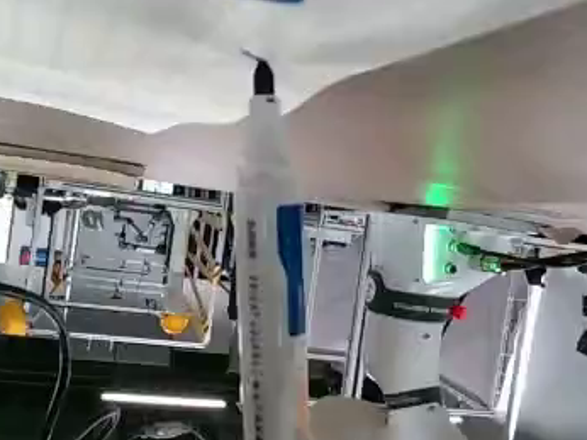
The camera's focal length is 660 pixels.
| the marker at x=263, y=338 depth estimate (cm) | 12.9 |
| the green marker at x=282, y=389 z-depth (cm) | no green marker in this image |
